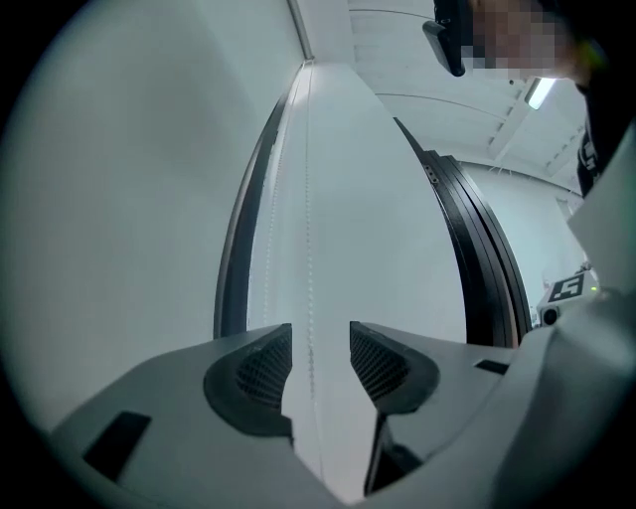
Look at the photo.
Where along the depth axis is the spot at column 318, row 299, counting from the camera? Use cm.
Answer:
15 centimetres.
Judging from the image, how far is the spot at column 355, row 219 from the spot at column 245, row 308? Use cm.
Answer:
17 centimetres.
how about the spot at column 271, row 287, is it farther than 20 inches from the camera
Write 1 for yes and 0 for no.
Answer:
0
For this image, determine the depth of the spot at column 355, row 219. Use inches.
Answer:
7 inches.
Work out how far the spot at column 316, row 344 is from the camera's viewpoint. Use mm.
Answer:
130 millimetres.
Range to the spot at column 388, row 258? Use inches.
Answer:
6 inches.
